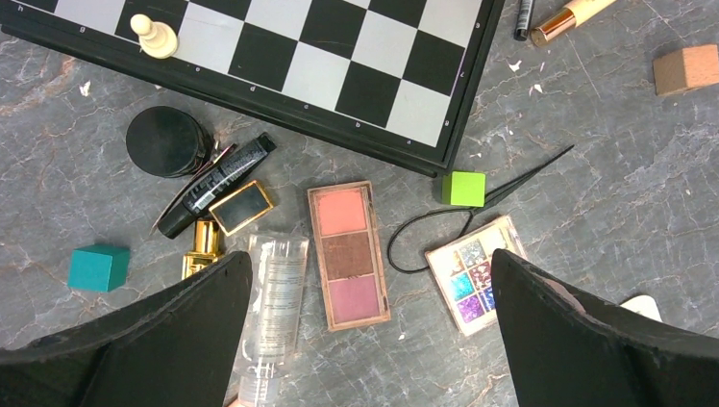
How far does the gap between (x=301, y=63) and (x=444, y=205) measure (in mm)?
146

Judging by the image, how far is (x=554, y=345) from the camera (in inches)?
3.70

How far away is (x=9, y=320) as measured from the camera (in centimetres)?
29.3

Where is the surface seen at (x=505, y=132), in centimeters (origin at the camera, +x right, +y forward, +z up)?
(11.4, 32.2, 5.6)

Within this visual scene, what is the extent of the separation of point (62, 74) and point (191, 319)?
280mm

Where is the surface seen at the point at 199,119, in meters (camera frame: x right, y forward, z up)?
(-0.114, 0.301, 0.060)

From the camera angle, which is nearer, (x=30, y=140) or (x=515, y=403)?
(x=30, y=140)

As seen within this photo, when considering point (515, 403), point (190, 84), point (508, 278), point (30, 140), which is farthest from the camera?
point (515, 403)

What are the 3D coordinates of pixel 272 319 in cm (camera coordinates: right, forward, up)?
(-5.6, 27.0, -7.5)

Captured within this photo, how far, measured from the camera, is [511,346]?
0.123 m

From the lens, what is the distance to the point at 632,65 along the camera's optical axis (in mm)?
330

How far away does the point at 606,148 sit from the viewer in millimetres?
329

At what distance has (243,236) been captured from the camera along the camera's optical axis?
0.306 metres

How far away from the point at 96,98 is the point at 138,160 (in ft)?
0.228

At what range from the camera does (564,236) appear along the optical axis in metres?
0.327

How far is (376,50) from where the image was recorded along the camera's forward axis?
0.899ft

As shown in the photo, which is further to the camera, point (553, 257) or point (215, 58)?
point (553, 257)

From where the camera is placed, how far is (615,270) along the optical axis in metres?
0.332

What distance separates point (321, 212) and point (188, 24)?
14.8 centimetres

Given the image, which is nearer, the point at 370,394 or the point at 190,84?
the point at 190,84

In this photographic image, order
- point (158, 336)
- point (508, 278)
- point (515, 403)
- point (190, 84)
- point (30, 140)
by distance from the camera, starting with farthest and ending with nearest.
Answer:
point (515, 403) → point (30, 140) → point (190, 84) → point (508, 278) → point (158, 336)

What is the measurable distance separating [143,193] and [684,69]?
411 mm

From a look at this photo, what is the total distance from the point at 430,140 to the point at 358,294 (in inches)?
4.85
